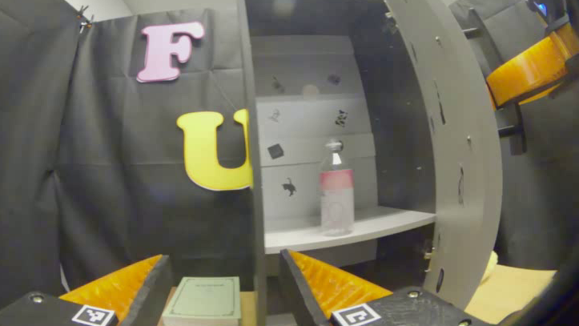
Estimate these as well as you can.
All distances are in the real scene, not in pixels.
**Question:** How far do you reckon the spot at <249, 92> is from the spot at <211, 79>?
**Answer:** Around 0.630 meters

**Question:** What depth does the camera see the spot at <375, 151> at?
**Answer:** Around 0.792 meters

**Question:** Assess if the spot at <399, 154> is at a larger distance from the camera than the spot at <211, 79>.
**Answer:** No

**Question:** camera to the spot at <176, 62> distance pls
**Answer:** Around 0.919 meters

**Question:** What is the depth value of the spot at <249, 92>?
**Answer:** Around 0.408 meters

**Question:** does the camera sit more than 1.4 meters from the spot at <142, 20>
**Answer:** No

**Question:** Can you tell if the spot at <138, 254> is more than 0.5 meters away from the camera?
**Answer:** Yes

